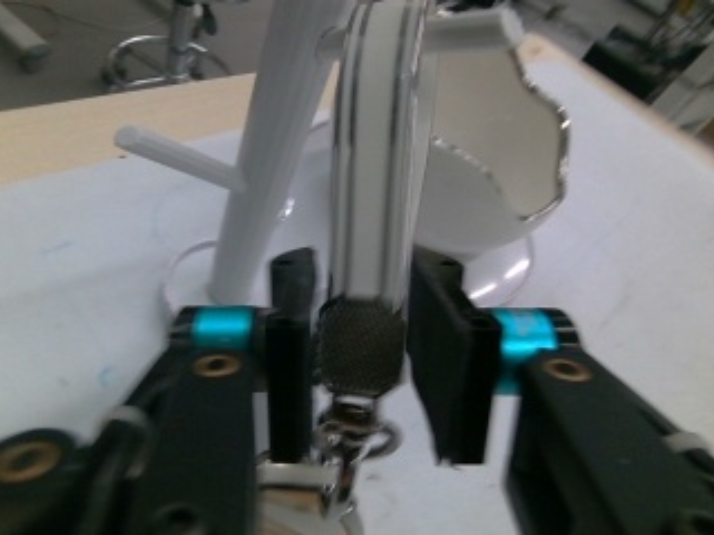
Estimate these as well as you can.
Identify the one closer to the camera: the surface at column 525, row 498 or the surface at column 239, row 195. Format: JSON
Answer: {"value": "surface at column 525, row 498"}
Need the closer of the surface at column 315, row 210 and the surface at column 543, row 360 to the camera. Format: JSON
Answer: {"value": "surface at column 543, row 360"}
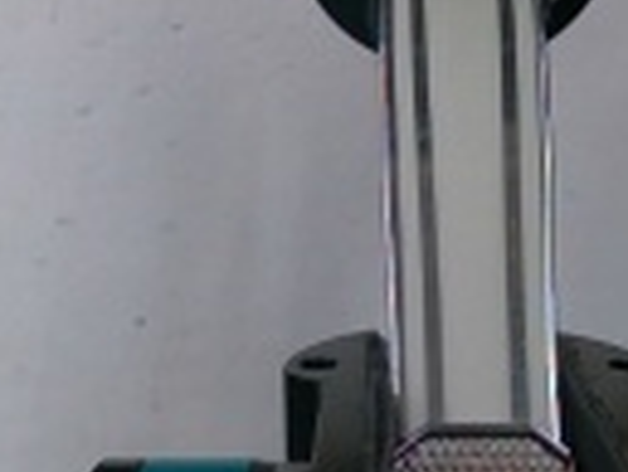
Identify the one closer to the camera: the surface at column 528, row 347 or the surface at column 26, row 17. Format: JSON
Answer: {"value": "surface at column 528, row 347"}
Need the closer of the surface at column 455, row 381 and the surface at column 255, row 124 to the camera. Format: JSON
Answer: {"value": "surface at column 455, row 381"}
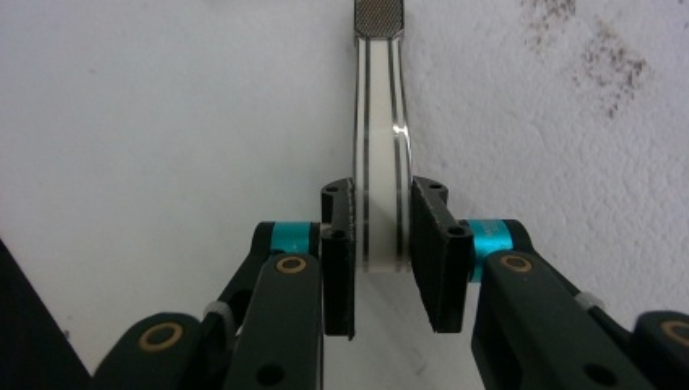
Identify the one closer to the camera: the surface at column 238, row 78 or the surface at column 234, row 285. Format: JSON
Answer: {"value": "surface at column 234, row 285"}
